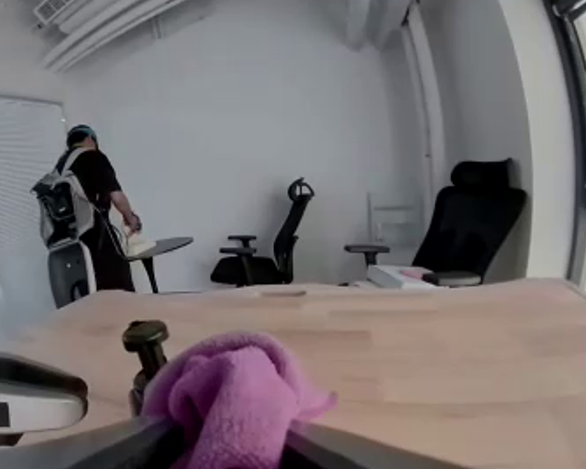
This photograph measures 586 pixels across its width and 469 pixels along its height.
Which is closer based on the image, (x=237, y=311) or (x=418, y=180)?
(x=237, y=311)

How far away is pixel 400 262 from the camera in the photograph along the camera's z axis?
2.15 m

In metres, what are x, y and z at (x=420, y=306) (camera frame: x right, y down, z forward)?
(0.236, 0.122, 0.473)

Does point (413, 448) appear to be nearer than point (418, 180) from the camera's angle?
Yes

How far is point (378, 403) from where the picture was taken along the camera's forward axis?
0.25m

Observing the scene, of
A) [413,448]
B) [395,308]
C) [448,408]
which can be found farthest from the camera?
[395,308]

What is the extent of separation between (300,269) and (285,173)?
2.636 ft

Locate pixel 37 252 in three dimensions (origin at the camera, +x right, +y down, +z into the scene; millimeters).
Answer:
(-2172, 59, 1616)

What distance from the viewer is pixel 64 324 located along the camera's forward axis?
485 mm

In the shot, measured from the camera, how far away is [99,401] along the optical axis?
0.776ft

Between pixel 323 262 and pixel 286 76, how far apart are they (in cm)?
151.7

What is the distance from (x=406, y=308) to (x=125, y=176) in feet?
8.72

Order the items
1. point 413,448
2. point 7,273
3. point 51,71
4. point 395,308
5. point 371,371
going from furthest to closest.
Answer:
point 51,71
point 7,273
point 395,308
point 371,371
point 413,448

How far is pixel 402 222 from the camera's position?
6.904 feet

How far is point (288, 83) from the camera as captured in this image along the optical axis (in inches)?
80.75

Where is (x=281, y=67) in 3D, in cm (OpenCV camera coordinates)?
(-3.4, -133.4, 203.7)

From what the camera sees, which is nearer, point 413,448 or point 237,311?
point 413,448

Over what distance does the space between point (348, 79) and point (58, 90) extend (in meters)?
2.70

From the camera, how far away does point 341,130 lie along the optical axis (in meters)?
2.07

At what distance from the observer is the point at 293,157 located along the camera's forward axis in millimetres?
2137

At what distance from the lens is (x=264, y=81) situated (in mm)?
2067

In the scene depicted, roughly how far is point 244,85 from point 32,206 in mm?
2109

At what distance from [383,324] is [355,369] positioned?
13.2 centimetres
